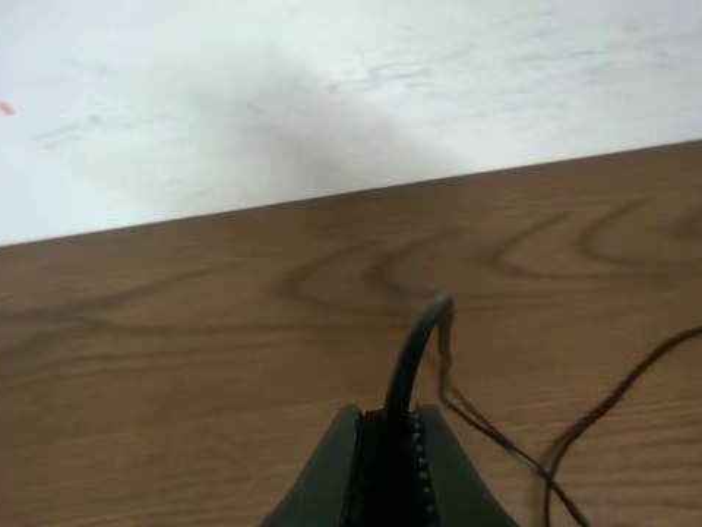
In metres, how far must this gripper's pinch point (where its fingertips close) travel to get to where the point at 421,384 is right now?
0.323

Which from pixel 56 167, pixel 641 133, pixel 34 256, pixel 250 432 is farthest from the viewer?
pixel 34 256

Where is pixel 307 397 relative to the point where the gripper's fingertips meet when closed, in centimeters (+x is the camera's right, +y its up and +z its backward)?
(-4.3, -8.1, -31.9)

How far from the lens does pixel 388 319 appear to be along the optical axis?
437mm

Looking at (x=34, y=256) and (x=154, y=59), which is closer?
(x=154, y=59)

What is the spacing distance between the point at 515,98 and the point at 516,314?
19.4 cm

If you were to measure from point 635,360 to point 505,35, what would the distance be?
0.956 feet

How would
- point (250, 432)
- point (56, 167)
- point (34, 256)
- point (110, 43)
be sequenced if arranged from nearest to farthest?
point (110, 43), point (250, 432), point (56, 167), point (34, 256)

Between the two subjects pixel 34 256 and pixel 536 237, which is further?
pixel 34 256

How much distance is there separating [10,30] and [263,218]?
24.5cm

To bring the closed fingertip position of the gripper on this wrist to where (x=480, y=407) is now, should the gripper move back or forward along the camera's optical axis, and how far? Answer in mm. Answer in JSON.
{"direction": "forward", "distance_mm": 296}

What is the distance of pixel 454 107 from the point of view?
1.360ft

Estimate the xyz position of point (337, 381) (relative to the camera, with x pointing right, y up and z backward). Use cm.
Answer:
(-1.1, -10.3, -41.7)

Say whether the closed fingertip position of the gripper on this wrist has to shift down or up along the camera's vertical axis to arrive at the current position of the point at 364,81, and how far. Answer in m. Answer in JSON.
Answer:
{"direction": "up", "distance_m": 0.180}

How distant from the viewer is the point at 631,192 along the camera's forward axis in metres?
0.468

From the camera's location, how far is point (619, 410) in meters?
0.375

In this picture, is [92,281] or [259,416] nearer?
[259,416]

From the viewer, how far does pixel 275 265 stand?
47.8cm

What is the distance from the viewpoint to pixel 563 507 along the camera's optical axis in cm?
34.9

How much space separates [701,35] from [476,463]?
398 millimetres

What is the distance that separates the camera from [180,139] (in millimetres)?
419

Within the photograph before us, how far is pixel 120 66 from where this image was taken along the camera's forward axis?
352 millimetres

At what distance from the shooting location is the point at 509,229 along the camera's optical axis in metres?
0.465

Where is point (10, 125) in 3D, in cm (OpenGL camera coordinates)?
(-26.4, 10.8, -39.1)

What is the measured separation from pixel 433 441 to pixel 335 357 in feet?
1.169

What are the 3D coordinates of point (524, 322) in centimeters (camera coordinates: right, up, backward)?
(15.8, -5.4, -41.9)

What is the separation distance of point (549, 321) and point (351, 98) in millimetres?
261
